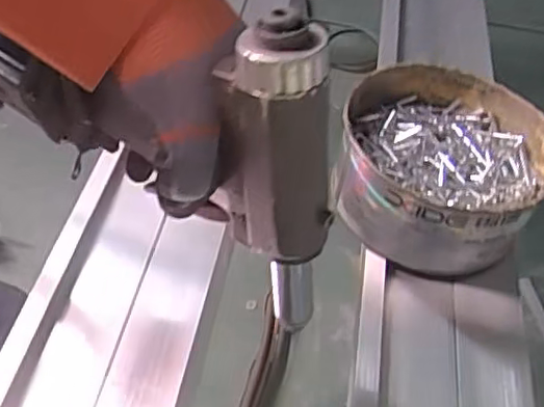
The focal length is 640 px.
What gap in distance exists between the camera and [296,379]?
3.360 feet

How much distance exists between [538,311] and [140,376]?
3.134ft

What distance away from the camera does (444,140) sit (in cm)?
52.9

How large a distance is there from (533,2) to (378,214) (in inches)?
58.89

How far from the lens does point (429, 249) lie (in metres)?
0.472

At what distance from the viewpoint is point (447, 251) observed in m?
0.469

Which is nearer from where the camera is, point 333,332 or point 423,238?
point 423,238

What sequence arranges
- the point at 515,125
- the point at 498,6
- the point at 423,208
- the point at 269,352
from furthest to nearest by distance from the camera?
1. the point at 498,6
2. the point at 269,352
3. the point at 515,125
4. the point at 423,208

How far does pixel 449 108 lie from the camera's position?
1.849 ft

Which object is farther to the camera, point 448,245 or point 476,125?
point 476,125

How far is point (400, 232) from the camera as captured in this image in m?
0.477

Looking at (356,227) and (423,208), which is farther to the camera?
(356,227)

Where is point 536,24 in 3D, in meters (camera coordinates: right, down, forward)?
(0.748, -0.508, 1.797)

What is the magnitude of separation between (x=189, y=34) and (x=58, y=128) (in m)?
0.130

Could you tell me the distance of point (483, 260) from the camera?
19.17 inches

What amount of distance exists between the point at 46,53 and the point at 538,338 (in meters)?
1.091

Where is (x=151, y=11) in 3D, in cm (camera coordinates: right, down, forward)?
(-5.0, -7.9, 26.2)

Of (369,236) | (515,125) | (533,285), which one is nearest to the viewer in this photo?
(369,236)

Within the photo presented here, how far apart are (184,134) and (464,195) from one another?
28.8 centimetres

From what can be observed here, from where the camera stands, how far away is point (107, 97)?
33.3cm

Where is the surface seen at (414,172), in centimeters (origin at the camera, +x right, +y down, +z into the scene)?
(11.0, -2.4, 49.0)

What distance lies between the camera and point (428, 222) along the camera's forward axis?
1.509ft

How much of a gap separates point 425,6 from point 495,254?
0.476m
